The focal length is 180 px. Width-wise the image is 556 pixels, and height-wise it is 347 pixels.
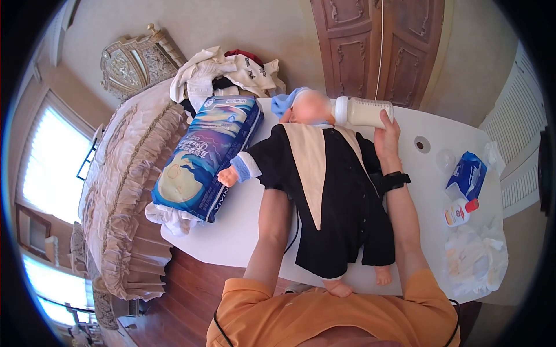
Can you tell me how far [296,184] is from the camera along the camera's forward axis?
339 millimetres

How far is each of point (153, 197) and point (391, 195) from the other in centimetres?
56.4

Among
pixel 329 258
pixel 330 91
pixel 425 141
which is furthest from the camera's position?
pixel 330 91

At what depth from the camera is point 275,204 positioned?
15.26 inches

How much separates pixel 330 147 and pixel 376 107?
13.8cm

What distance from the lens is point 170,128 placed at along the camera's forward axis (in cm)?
115.9

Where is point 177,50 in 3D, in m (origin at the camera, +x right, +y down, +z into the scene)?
(-0.869, -1.024, 1.066)

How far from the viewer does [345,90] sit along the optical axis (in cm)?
124.1

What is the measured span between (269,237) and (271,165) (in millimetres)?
148

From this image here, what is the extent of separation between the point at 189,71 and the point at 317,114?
870 millimetres

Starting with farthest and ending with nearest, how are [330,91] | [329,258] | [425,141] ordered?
[330,91] > [425,141] > [329,258]

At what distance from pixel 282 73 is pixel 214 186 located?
1.199m

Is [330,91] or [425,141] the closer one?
[425,141]

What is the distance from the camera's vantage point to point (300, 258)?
0.353 meters

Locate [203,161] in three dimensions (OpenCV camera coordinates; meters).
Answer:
(-0.191, -0.026, 0.417)

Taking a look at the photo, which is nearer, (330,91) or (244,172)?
(244,172)

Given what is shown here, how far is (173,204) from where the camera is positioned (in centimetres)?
37.1

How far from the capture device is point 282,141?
0.365 metres

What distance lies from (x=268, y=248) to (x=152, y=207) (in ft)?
1.064

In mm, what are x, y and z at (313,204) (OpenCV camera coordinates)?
(59, 58, 310)

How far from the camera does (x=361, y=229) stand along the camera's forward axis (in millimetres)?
299

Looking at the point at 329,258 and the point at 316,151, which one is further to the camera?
the point at 316,151

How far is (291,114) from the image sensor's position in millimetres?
422
